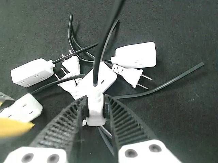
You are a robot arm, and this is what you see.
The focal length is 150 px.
Question: Is the gap between the camera and the white two-prong plug at (94,111) smaller than 20 cm? Reply YES or NO.
Answer: YES.

Question: How far away does the surface at (94,80) sit from the point where this was shot (cm)? Tell me briefly.
Answer: Somewhere near 11.5 cm.

Question: Quick one: depth of the loose plug at (127,72) (cm)? Answer in a sentence.
Answer: I'd estimate 18.7 cm.

Question: How far away from the viewer does the surface at (93,102) sit (cm)? Answer in a sentence.
Answer: The surface at (93,102) sits about 12.4 cm away.

